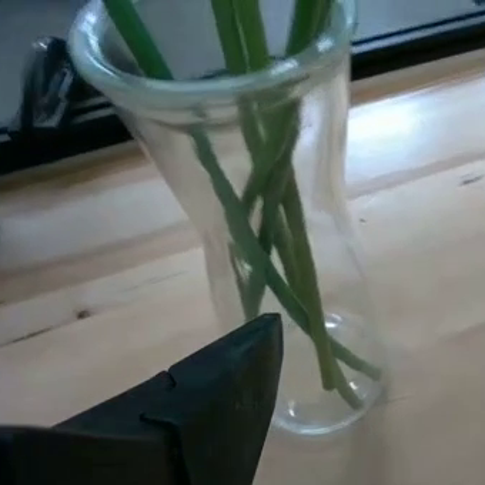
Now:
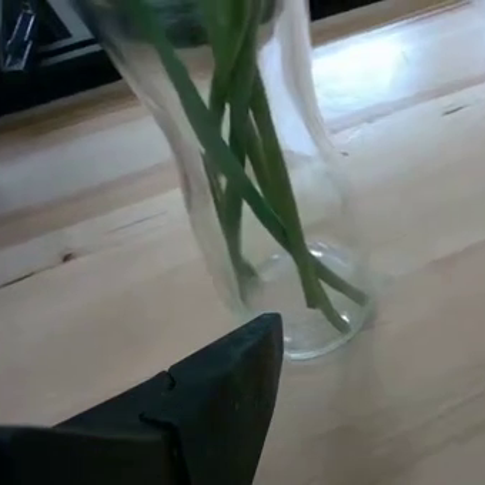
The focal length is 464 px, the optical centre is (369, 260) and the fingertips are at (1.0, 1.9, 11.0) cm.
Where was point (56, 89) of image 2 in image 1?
[85, 142]
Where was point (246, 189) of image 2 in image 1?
[269, 274]
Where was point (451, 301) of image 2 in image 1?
[466, 380]
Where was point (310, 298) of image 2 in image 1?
[326, 377]
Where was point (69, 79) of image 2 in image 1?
[98, 134]
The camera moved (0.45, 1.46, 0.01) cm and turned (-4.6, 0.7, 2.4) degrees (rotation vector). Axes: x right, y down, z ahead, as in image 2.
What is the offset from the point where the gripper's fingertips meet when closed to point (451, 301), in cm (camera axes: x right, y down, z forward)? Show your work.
In image 1: (466, 380)
Lens distortion: small
Corrected for the turn = (466, 380) rotated by (4.6, -0.7, -2.4) degrees = (463, 337)
Parallax in y = 337 − 301 = 36 px
Pixels from centre = 337 − 260 = 77 px
Depth = (focal length × move down − pixels from centre × move ahead) ÷ parallax = (464 × 1.46 − 77 × 0.01) ÷ 36 = (677.44 − 0.77) ÷ 36 = 676.67 ÷ 36 = 18.8 cm
Right of the camera = (x − centre x) × depth ÷ focal length = (451 − 369) × 18.8 ÷ 464 = 3.3 cm
Down from the camera = (y − centre y) × depth ÷ focal length = (301 − 260) × 18.8 ÷ 464 = 1.7 cm
Offset = (right, down, depth) − fingertips = (3.3, 1.7, 18.8) − (1.0, 1.9, 11.0) = (2.3, -0.2, 7.8) cm
If I closed now, would that point be between the fingertips? no
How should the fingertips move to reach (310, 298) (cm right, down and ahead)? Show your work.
In image 1: (326, 377)
Lens distortion: small
Corrected for the turn = (326, 377) rotated by (4.6, -0.7, -2.4) degrees = (325, 340)
Parallax in y = 340 − 298 = 42 px
Pixels from centre = 340 − 260 = 80 px
Depth = (focal length × move down − pixels from centre × move ahead) ÷ parallax = (464 × 1.46 − 80 × 0.01) ÷ 42 = (677.44 − 0.8) ÷ 42 = 676.64 ÷ 42 = 16.1 cm
Right of the camera = (x − centre x) × depth ÷ focal length = (310 − 369) × 16.1 ÷ 464 = -2.0 cm
Down from the camera = (y − centre y) × depth ÷ focal length = (298 − 260) × 16.1 ÷ 464 = 1.3 cm
Offset = (right, down, depth) − fingertips = (-2.0, 1.3, 16.1) − (1.0, 1.9, 11.0) = (-3.0, -0.6, 5.1) cm
If I closed now, would that point be between the fingertips? no
